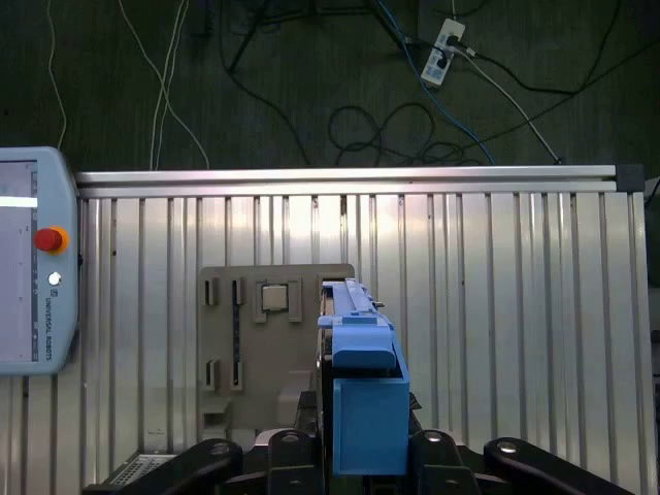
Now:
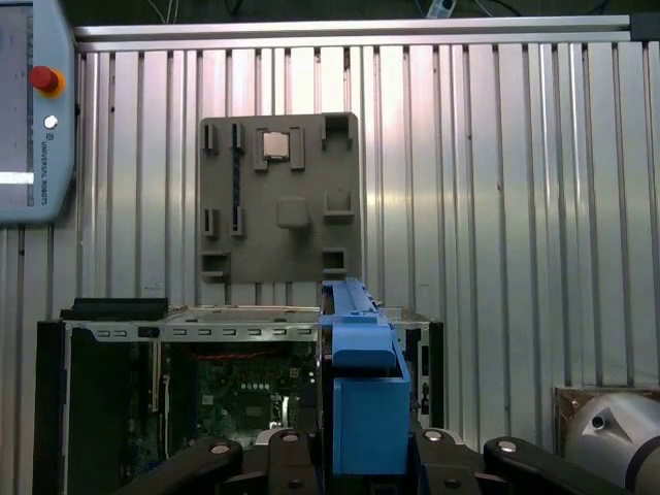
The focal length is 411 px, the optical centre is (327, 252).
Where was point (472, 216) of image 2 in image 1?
[465, 362]
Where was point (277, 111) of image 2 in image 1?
[276, 261]
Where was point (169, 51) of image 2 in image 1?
[169, 197]
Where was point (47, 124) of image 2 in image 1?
[51, 281]
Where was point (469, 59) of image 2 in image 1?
[462, 207]
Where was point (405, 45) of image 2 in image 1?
[400, 194]
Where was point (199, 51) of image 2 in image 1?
[199, 198]
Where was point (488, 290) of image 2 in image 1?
[480, 435]
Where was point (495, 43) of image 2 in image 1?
[488, 192]
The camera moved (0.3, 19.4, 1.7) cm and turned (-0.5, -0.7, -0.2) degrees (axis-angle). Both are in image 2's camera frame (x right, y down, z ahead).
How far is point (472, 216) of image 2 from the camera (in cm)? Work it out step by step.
Match in image 1: (465, 362)
Lens distortion: small
Corrected for the turn = (465, 362) rotated by (0.5, 0.7, 0.2) degrees = (470, 359)
Shift in y = 359 - 216 = 143 px
Pixels from centre = 359 - 252 = 107 px
Depth = (focal length × move down - pixels from centre × move ahead) / shift = (411 × 19.4 - 107 × 1.7) / 143 = (7973.4 - 181.9) / 143 = 7791.5 / 143 = 54.5 cm
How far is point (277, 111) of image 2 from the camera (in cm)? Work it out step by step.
Match in image 1: (276, 261)
Lens distortion: small
Corrected for the turn = (276, 261) rotated by (0.5, 0.7, 0.2) degrees = (281, 257)
Shift in y = 257 - 111 = 146 px
Pixels from centre = 257 - 252 = 5 px
Depth = (focal length × move down - pixels from centre × move ahead) / shift = (411 × 19.4 - 5 × 1.7) / 146 = (7973.4 - 8.5) / 146 = 7964.9 / 146 = 54.6 cm
